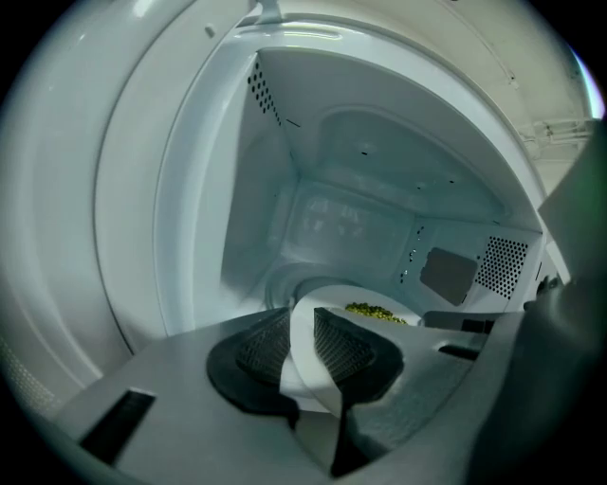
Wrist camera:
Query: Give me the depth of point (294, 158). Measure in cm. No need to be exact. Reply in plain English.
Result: I'd say 18 cm.
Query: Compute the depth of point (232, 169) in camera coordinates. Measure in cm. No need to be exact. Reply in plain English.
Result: 6 cm or so.
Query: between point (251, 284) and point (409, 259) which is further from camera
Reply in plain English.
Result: Point (409, 259), I'd say.
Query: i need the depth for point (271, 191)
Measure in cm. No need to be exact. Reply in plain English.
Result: The camera is 19 cm from point (271, 191).
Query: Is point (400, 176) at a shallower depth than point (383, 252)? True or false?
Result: True
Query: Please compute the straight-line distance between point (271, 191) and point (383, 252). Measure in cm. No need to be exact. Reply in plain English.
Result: That's roughly 28 cm.
